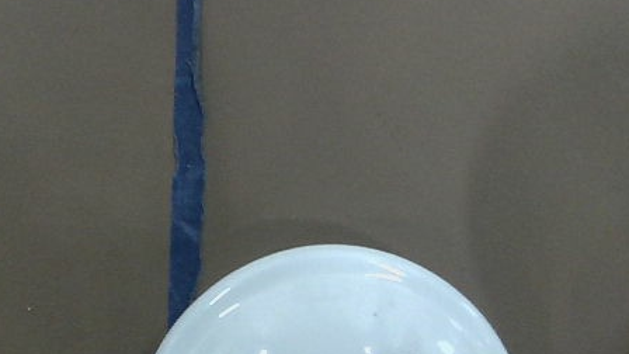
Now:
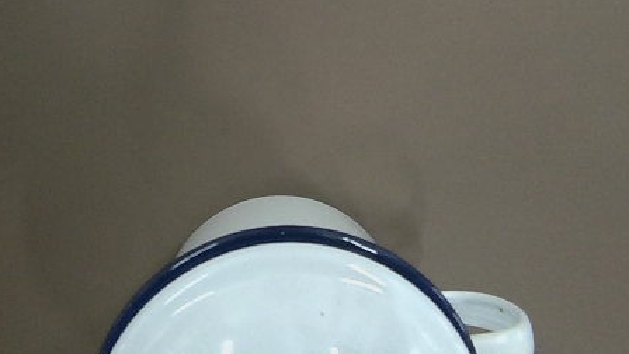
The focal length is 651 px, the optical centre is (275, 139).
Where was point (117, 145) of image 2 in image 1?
[560, 142]
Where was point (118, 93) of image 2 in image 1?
[551, 69]
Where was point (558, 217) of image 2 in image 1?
out of view
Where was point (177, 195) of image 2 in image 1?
out of view
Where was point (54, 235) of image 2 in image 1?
[492, 280]
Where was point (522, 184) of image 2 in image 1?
out of view
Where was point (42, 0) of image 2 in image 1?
out of view
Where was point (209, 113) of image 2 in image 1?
out of view
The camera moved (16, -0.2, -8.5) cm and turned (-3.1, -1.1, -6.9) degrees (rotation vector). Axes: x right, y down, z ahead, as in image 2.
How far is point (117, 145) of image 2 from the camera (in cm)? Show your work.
Same point in image 1: (560, 142)
Lens distortion: small
Without the rotation = (560, 142) rotated by (3.1, 1.1, 6.9) degrees = (575, 142)
Shift in x = 575 - 117 = 458 px
Pixels from centre = 575 - 275 = 300 px
Depth = (focal length * move right - pixels from centre * move ahead) / shift = (651 * 16 - 300 * (-8.5)) / 458 = (10416 - (-2550)) / 458 = 12966 / 458 = 28.3 cm
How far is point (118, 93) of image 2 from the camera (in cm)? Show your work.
Same point in image 1: (551, 69)
Lens distortion: small
Without the rotation = (551, 69) rotated by (3.1, 1.1, 6.9) degrees = (576, 68)
Shift in x = 576 - 118 = 458 px
Pixels from centre = 576 - 275 = 301 px
Depth = (focal length * move right - pixels from centre * move ahead) / shift = (651 * 16 - 301 * (-8.5)) / 458 = (10416 - (-2558.5)) / 458 = 12974.5 / 458 = 28.3 cm
